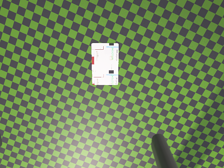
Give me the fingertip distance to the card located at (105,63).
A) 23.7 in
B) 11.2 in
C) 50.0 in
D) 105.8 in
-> B
